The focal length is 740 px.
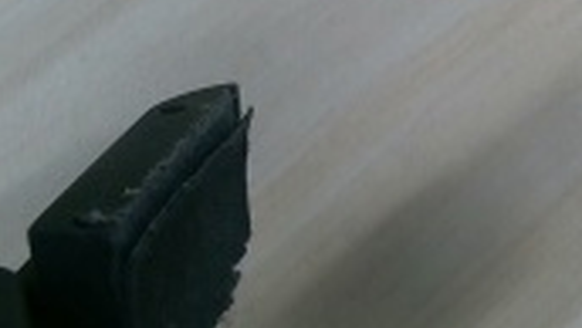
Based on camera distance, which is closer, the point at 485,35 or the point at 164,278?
the point at 164,278

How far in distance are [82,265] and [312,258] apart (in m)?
0.074

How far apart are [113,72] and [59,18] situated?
0.015 m

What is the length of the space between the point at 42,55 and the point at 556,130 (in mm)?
100

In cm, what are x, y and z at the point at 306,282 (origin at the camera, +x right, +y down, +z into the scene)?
(0.4, 2.1, 14.0)

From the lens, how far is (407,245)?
0.140m

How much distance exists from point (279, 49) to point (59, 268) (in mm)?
83

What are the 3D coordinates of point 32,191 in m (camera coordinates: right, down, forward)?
(-0.045, 0.004, 0.146)

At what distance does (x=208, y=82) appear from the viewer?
147 mm

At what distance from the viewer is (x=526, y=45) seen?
143 millimetres

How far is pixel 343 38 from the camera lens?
146 millimetres

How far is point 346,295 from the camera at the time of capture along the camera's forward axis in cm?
13.9

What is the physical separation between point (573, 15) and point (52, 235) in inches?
4.43

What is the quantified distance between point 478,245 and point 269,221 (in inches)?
1.56

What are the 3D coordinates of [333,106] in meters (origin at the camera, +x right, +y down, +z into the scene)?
(0.009, -0.011, 0.144)

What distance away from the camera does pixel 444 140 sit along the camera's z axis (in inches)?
5.57

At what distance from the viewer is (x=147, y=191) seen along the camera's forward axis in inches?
2.91

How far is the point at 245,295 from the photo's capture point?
5.55 inches

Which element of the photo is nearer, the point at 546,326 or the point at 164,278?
the point at 164,278

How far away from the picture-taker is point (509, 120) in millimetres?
141
